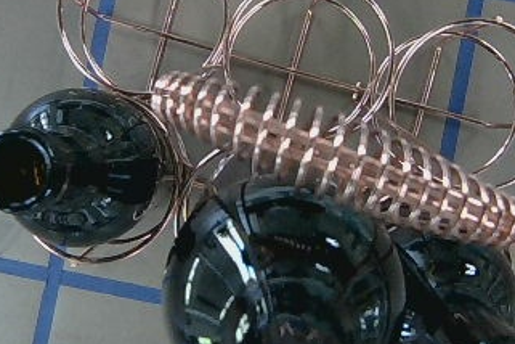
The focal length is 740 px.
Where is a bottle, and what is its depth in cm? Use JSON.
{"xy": [77, 167], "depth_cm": 26.9}
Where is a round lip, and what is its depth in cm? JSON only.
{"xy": [16, 135], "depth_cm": 23.3}
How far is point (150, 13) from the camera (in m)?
0.49
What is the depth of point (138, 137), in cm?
32.6
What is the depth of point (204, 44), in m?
0.49
